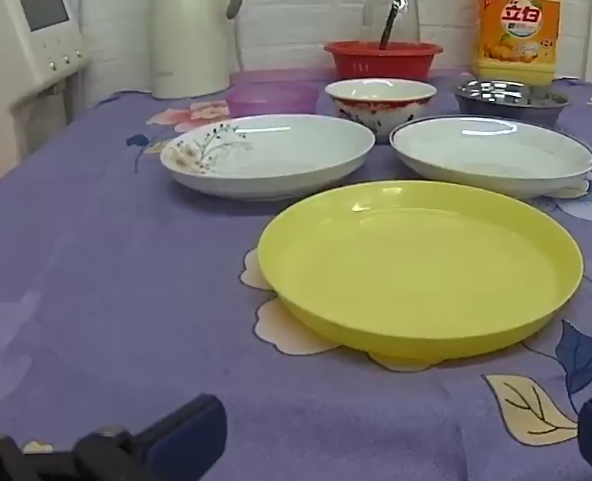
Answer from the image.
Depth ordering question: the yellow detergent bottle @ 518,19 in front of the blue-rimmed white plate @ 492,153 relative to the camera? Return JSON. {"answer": false}
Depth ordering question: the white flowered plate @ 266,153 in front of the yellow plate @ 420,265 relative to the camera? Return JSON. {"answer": false}
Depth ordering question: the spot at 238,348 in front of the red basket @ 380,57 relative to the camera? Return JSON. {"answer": true}
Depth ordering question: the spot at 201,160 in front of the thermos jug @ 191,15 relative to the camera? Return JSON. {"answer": true}
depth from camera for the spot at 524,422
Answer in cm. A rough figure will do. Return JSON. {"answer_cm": 19}
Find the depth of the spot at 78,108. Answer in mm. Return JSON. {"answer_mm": 950}
